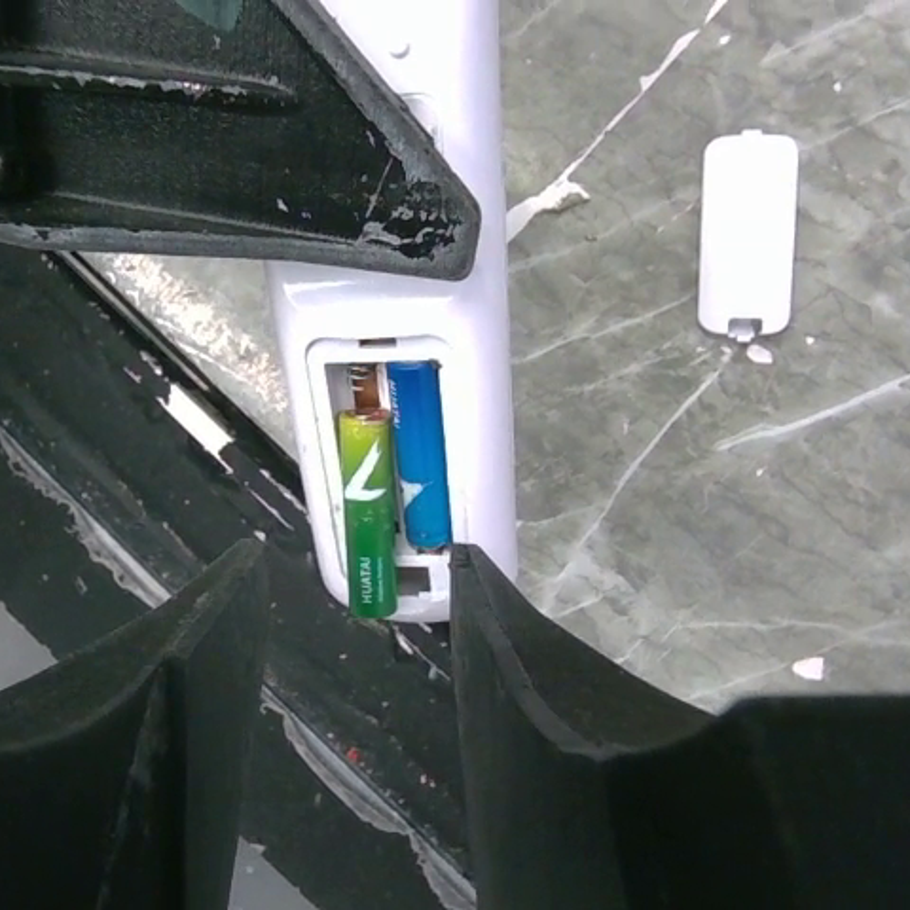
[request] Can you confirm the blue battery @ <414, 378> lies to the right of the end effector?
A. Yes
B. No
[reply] A
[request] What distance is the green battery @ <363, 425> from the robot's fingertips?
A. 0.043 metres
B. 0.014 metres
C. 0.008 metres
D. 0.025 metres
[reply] D
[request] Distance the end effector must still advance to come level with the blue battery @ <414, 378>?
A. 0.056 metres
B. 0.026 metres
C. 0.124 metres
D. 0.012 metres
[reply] B
